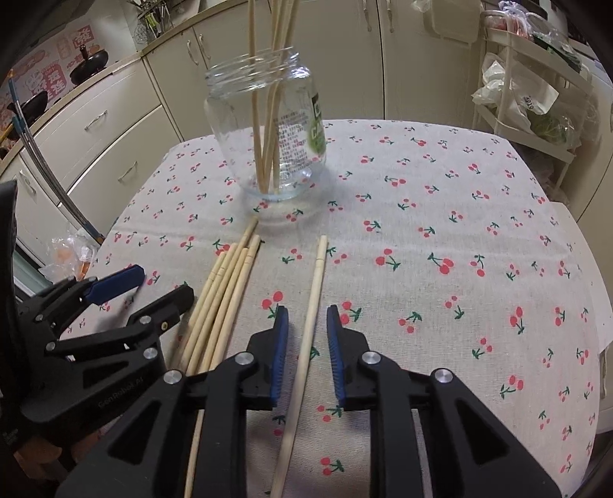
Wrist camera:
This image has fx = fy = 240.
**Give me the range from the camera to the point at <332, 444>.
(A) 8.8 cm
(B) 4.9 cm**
(A)

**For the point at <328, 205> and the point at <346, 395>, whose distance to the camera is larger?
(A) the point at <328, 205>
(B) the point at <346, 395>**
(A)

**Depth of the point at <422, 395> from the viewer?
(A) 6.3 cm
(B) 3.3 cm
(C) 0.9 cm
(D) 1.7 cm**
(A)

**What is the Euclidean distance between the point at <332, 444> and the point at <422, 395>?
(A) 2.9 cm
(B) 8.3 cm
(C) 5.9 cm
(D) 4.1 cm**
(C)

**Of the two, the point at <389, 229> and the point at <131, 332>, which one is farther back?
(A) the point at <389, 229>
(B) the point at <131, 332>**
(A)

